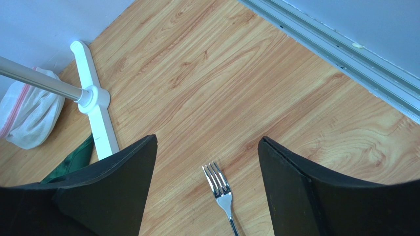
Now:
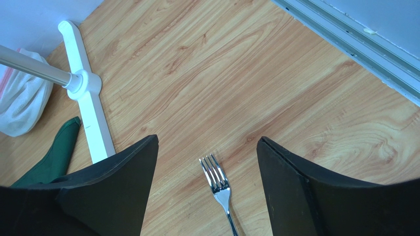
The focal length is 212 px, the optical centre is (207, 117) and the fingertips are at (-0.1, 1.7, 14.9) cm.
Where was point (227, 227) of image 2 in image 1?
[230, 231]
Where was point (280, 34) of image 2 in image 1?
[275, 49]
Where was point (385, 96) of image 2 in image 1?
[372, 105]
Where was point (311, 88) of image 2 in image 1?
[305, 98]
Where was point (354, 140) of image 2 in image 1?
[346, 145]
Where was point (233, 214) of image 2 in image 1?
[235, 218]
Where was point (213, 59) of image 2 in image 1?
[214, 73]
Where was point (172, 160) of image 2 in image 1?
[177, 168]
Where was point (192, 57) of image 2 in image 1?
[194, 72]
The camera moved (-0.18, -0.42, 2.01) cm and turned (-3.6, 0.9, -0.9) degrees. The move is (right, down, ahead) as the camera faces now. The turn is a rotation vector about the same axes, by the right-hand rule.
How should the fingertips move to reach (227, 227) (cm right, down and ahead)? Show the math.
Match in image 1: (230, 231)
Lens distortion: small
Corrected for the turn = (230, 231) rotated by (3.6, -0.9, 0.9) degrees = (224, 215)
Disparity in y = 215 - 227 = -12 px
Pixels from centre = 215 - 117 = 98 px
Depth = (focal length * move down - pixels from centre * move ahead) / disparity = (212 * (-0.42) - 98 * 2.01) / (-12) = (-89.04 - 196.98) / (-12) = -286.02 / (-12) = 23.8 cm
Right of the camera ~ 2.3 cm
Down from the camera ~ 12.5 cm
Offset = (right, down, depth) - fingertips = (2.3, 12.5, 23.8) - (-0.1, 1.7, 14.9) = (2.4, 10.8, 8.9) cm
Between the fingers? no
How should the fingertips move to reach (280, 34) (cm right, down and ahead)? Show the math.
Match in image 1: (275, 49)
Lens distortion: small
Corrected for the turn = (275, 49) rotated by (3.6, -0.9, 0.9) degrees = (274, 35)
Disparity in x = 274 - 280 = -6 px, too small to triangulate
Estimated depth ~ 27.9 cm
Right of the camera = (x - centre x) * depth / focal length = (280 - 207) * 27.9 / 212 = 9.6 cm
Down from the camera = (y - centre y) * depth / focal length = (34 - 117) * 27.9 / 212 = -10.9 cm
Offset = (right, down, depth) - fingertips = (9.6, -10.9, 27.9) - (-0.1, 1.7, 14.9) = (9.7, -12.6, 13.0) cm
Between the fingers? no
